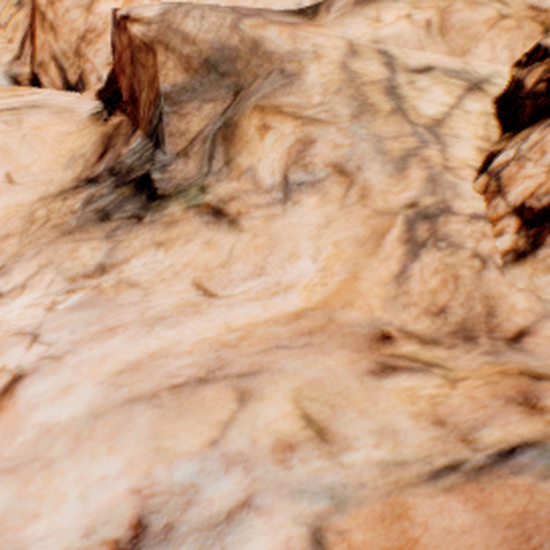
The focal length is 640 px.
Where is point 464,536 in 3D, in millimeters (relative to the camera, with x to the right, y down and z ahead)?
(683, 932, 2785)

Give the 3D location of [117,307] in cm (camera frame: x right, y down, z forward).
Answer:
(-152, 27, 622)

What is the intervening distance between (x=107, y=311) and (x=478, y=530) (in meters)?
4.14

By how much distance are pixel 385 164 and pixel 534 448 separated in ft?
12.7

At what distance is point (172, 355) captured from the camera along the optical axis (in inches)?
203

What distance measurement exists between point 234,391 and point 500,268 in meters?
2.30

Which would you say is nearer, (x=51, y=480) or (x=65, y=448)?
(x=51, y=480)

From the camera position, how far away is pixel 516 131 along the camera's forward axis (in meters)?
6.69

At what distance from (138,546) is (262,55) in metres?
7.31

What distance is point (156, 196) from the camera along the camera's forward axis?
26.4 feet

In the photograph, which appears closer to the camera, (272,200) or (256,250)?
(256,250)

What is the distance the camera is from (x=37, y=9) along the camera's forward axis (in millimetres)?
12612

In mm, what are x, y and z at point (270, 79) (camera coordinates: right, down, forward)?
(-61, -2581, 8188)

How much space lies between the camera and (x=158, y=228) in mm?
7476

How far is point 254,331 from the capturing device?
17.6 feet

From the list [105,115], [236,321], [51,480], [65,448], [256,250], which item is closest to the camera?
[51,480]

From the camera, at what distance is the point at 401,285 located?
5.50 m

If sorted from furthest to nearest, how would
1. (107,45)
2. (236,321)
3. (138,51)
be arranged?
(107,45)
(138,51)
(236,321)

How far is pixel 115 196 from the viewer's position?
27.1ft

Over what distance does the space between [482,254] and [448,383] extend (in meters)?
1.64

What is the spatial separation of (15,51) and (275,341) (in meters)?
12.7

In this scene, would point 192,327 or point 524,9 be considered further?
point 524,9

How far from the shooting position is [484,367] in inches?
166
